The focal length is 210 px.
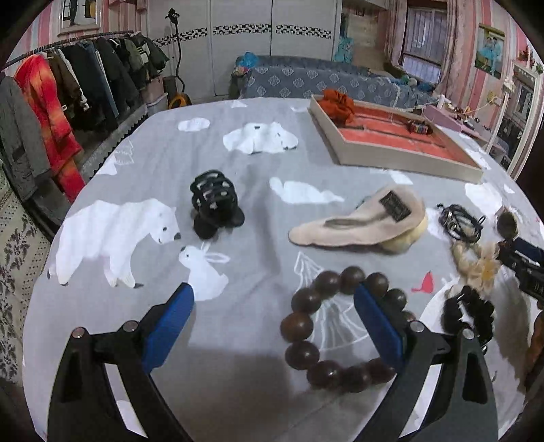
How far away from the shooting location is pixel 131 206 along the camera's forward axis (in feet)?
0.643

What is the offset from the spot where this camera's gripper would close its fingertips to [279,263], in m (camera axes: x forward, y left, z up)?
(0.031, -0.006, 0.003)

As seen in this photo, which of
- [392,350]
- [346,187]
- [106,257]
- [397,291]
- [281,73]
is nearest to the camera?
[392,350]

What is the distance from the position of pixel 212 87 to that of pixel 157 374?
3.640m

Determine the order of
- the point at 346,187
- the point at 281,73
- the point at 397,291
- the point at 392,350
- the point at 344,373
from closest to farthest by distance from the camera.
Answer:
the point at 392,350, the point at 344,373, the point at 397,291, the point at 346,187, the point at 281,73

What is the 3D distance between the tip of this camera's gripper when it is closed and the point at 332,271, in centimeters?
4.5

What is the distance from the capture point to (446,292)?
0.443ft

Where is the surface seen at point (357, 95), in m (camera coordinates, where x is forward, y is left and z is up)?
(1.364, -0.684, 1.030)

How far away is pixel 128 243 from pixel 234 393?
0.518 ft

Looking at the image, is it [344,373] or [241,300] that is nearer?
[344,373]

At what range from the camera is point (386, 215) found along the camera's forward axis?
0.535ft

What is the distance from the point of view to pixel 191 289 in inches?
4.60

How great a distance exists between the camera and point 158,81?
6.357ft

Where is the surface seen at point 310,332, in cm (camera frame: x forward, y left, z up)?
(11.8, -2.4, -6.8)

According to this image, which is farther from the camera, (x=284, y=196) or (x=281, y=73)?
(x=281, y=73)

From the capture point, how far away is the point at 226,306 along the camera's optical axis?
13.6cm

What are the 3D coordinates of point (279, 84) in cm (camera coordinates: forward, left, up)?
(126.1, -5.1, 99.4)

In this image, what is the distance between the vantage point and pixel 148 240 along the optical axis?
169 mm

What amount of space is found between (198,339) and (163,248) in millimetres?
87

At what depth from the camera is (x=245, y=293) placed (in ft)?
0.472

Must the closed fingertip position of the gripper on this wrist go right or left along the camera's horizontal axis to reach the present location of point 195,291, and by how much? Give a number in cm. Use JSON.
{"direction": "left", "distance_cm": 5.7}

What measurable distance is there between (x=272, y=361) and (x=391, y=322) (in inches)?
3.10

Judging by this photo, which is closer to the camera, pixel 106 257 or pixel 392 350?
pixel 392 350

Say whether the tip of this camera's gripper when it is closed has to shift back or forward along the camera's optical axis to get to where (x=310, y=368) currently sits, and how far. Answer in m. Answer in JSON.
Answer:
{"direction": "back", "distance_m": 0.027}

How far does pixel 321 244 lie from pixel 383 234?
5.3 cm

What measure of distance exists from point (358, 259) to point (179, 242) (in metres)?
0.155

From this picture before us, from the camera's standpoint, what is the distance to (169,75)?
2357 millimetres
